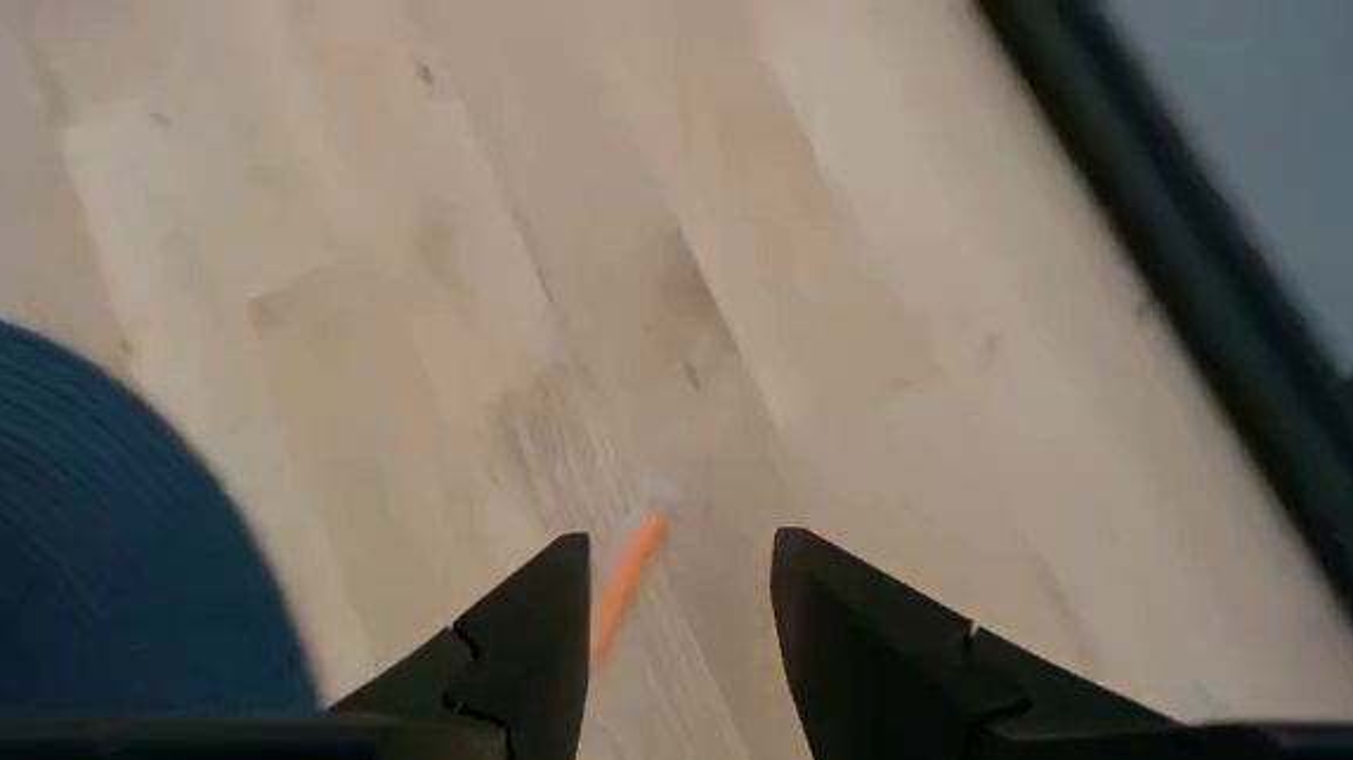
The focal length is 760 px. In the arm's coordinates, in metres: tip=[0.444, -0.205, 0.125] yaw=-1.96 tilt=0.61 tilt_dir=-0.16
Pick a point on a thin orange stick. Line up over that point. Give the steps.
Thin orange stick: at (652, 529)
Where the gripper would land: (703, 584)
Offset right in the image ≈ -0.014 m
Offset up in the image ≈ 0.016 m
Image right, in the arm's axes = (cos(yaw), sin(yaw)) = (cos(-1.96), sin(-1.96)) = (-0.379, -0.925)
Image up, in the arm's axes = (-sin(yaw), cos(yaw)) = (0.925, -0.379)
Move = offset right × image right + offset up × image up = -0.014 × (-0.379, -0.925) + 0.016 × (0.925, -0.379) = (0.020, 0.007) m
Target = tip + move = (0.444, -0.205) + (0.020, 0.007) = (0.464, -0.198) m
Distance to move = √(0.020² + 0.007²) = 0.021 m
Lined up before the move (within 0.02 m)? 0.021 ≥ 0.02, so no
